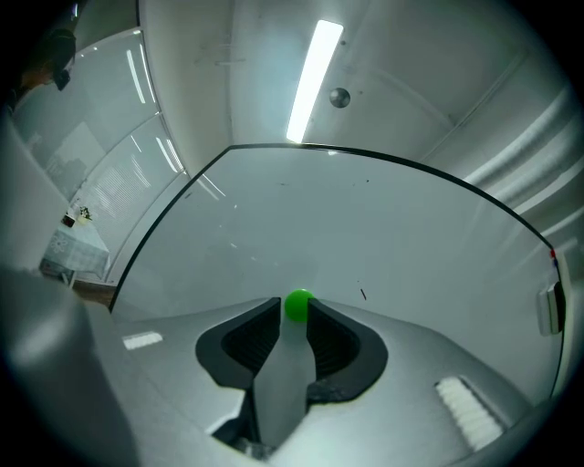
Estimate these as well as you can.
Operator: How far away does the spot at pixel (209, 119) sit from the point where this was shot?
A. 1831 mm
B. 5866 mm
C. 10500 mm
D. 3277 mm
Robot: A.
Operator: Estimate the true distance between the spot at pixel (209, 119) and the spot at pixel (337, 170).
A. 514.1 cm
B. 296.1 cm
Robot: B.
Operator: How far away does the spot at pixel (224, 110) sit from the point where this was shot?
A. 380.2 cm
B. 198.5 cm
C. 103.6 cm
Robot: B.
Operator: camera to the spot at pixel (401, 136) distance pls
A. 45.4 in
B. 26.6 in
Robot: A.
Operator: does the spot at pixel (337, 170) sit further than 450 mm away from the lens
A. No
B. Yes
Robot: A.
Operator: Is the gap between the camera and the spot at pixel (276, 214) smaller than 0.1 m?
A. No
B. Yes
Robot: A.
